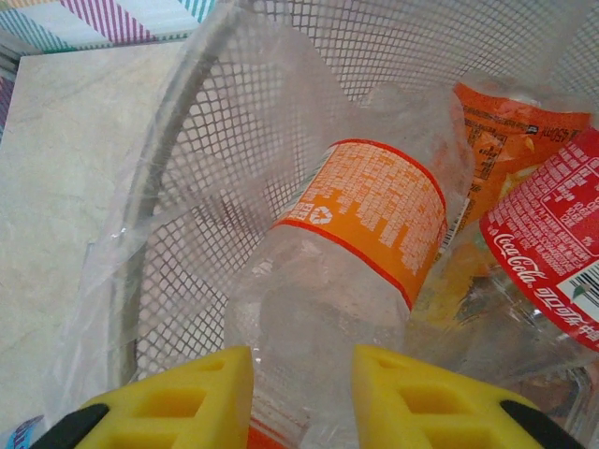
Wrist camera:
Turn this picture through a half turn: is the red-labelled bottle located at (553,253) then on the left or right of it? Answer: left
Which is nearer the left edge of the frame, the orange label located at (365,224) or the red-labelled bottle located at (553,253)? Answer: the orange label
